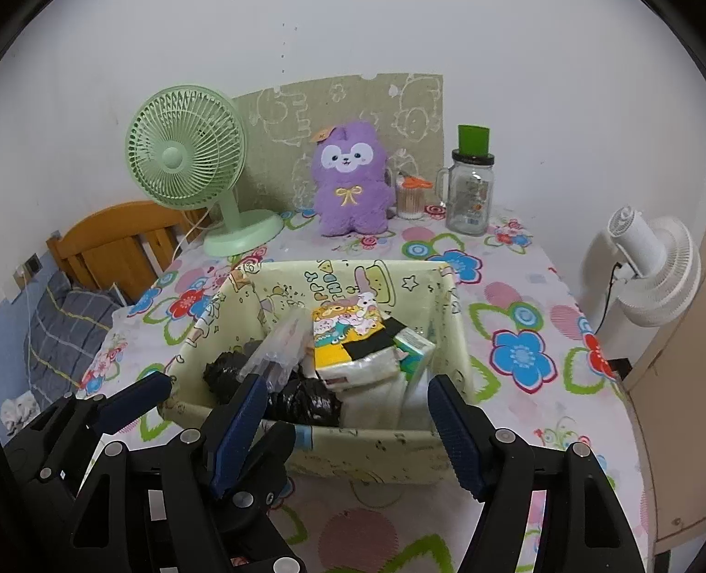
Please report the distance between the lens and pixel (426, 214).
approx. 52.9 centimetres
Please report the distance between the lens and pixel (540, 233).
approx. 56.9 centimetres
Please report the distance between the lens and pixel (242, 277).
approx. 25.2 centimetres
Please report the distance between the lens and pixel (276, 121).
approx. 49.4 centimetres
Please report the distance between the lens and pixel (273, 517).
approx. 15.6 centimetres
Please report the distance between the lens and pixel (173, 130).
approx. 29.8 centimetres
